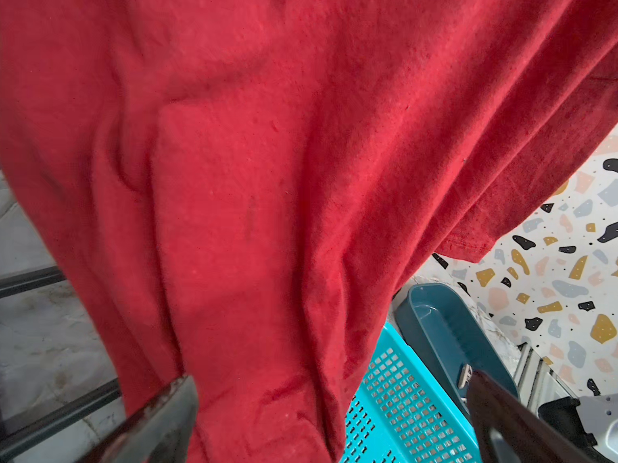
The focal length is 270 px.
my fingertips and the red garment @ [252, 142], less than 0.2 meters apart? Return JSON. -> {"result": true}
